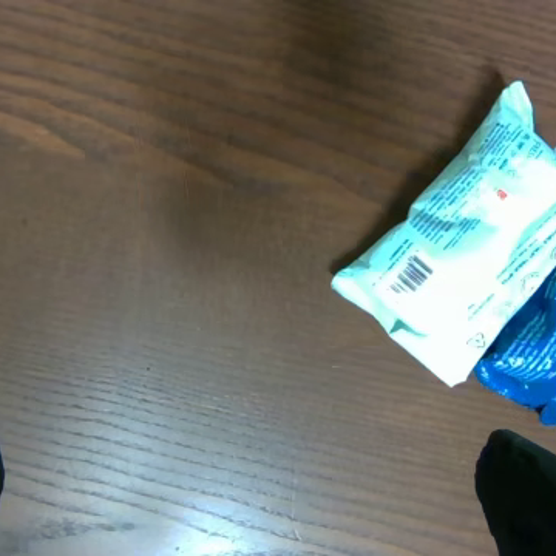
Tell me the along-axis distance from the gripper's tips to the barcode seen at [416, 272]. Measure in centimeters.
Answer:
roughly 14.6 cm
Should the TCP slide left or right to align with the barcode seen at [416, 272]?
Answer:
right
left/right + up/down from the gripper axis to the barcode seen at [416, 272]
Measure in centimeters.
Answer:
8.6 cm to the right / 3.1 cm down
